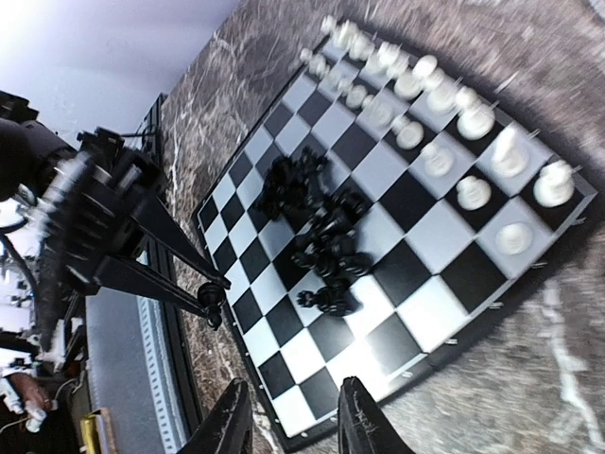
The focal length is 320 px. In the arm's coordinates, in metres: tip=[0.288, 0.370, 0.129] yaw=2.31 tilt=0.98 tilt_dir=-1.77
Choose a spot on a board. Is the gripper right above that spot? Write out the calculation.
Board: pixel (440, 286)
Where the gripper would land: (416, 355)
Offset right in the picture ≈ 0.017 m
Offset up in the picture ≈ 0.039 m
Picture right, in the arm's axes = (cos(yaw), sin(yaw)) = (cos(2.31), sin(2.31)) = (-0.674, 0.739)
Picture up, in the arm's axes = (-sin(yaw), cos(yaw)) = (-0.739, -0.674)
Move = offset right * picture right + offset up * picture up = 0.017 * (-0.674, 0.739) + 0.039 * (-0.739, -0.674) = (-0.040, -0.014) m
Target = tip + move = (0.288, 0.370) + (-0.040, -0.014) = (0.248, 0.356) m
Length of the move = sqrt((-0.040)^2 + (-0.014)^2) = 0.042 m
Lined up (within 0.02 m)? 0.042 >= 0.02, so no
